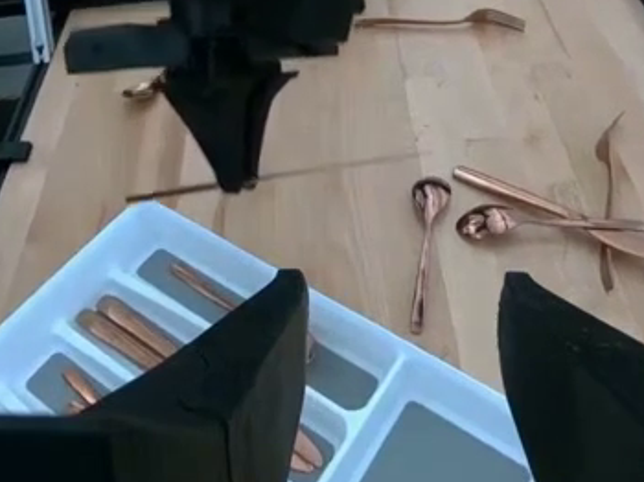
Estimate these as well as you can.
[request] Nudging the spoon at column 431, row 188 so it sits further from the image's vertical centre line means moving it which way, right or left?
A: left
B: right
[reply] B
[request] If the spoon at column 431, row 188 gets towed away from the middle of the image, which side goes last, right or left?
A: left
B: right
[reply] A
